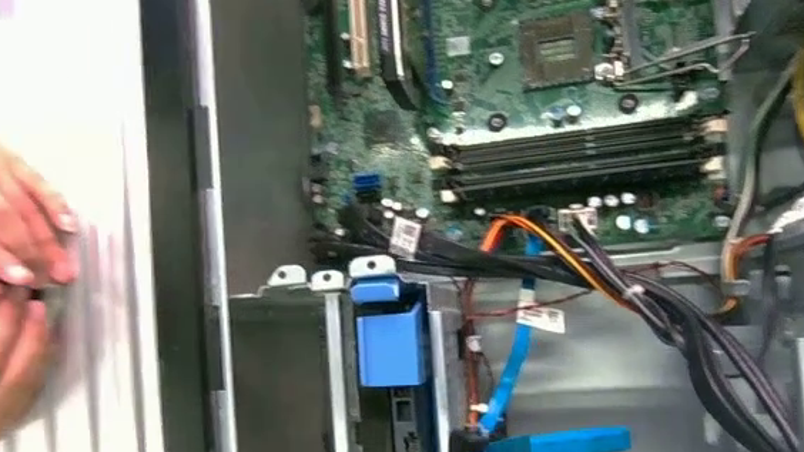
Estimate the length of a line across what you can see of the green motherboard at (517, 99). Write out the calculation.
Actual size ≈ 24.7 cm
Edge pixels: (308, 99), (724, 99)
Size in pixels = 724 - 308 = 416 px
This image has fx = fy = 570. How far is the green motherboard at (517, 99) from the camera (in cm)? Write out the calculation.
Distance = focal length * actual size / size in pixels = 570 * 24.7 / 416 = 33.8 cm
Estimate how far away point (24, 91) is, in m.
0.45
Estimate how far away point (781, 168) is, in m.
0.31
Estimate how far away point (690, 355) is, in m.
0.24
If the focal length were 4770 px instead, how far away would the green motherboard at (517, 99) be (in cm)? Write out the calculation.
Distance = focal length * actual size / size in pixels = 4770 * 24.7 / 416 = 283.2 cm
